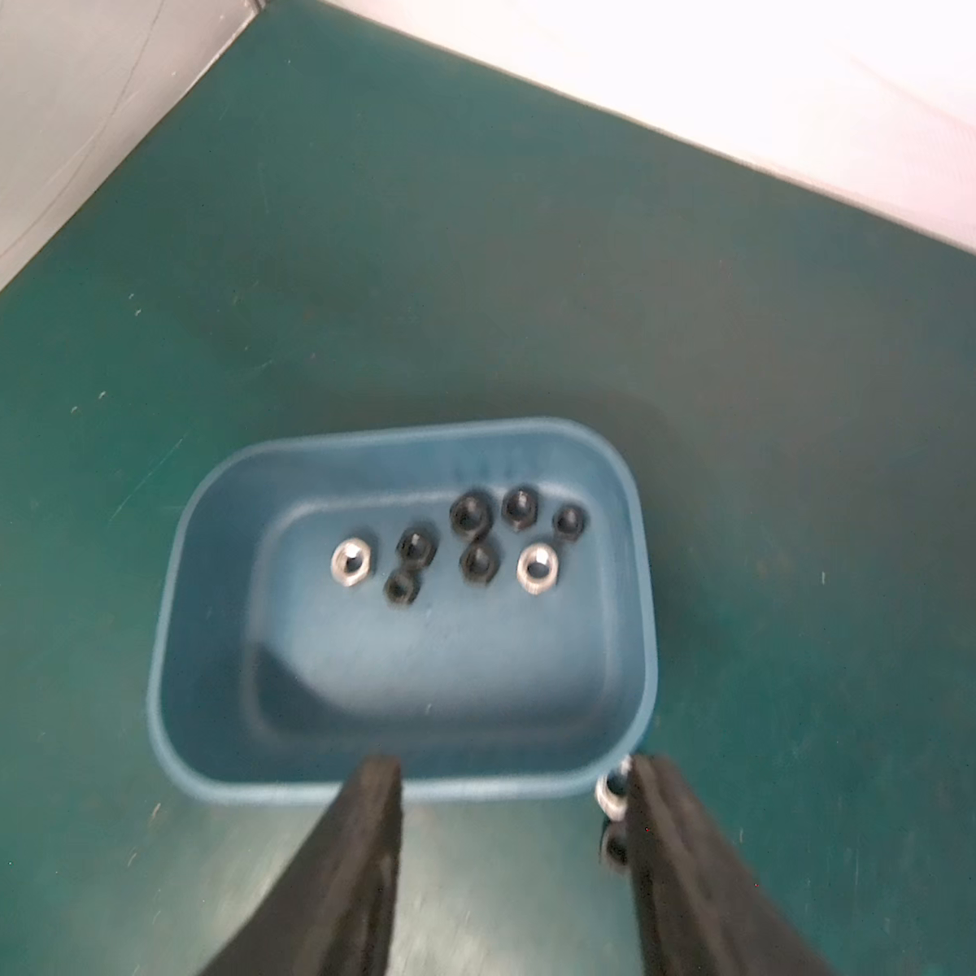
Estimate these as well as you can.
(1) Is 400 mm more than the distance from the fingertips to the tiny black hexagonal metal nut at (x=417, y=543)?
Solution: Yes.
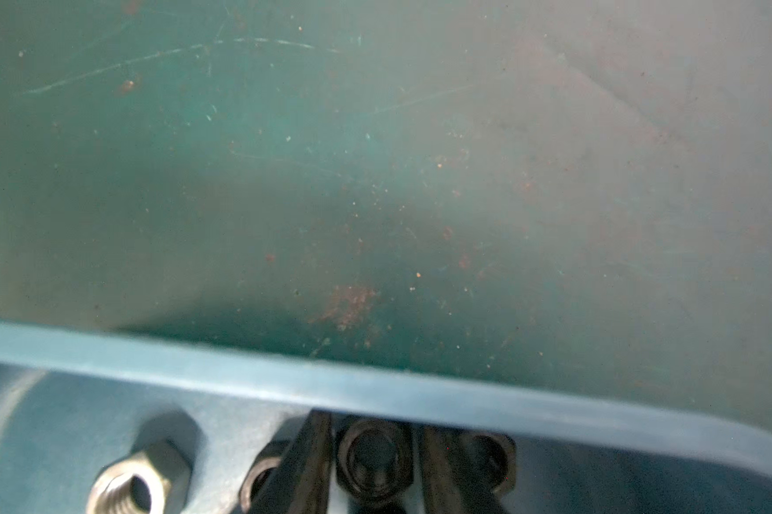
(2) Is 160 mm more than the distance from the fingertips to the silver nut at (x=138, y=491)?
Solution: Yes.
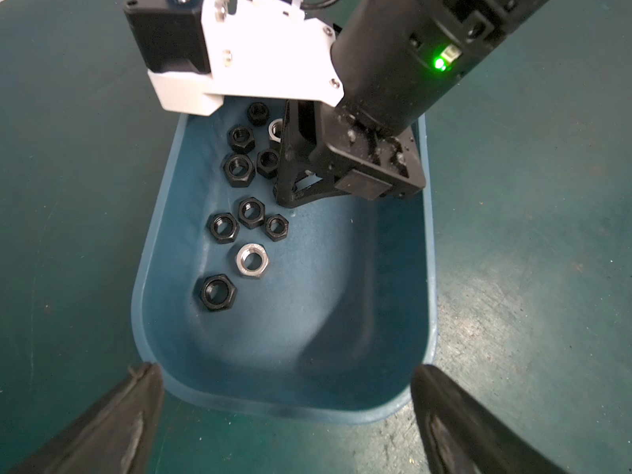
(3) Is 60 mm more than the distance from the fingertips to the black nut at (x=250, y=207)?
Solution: No.
